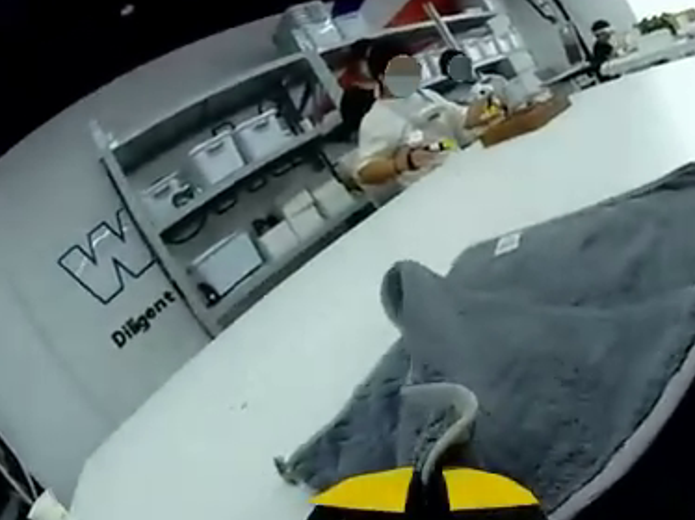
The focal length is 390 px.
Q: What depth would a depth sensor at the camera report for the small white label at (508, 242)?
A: 42 cm
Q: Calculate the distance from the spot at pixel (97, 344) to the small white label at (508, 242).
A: 260 cm
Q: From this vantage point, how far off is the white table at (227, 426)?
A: 46 cm
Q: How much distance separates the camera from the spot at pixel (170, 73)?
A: 262 cm
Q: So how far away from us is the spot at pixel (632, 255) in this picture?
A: 26 cm
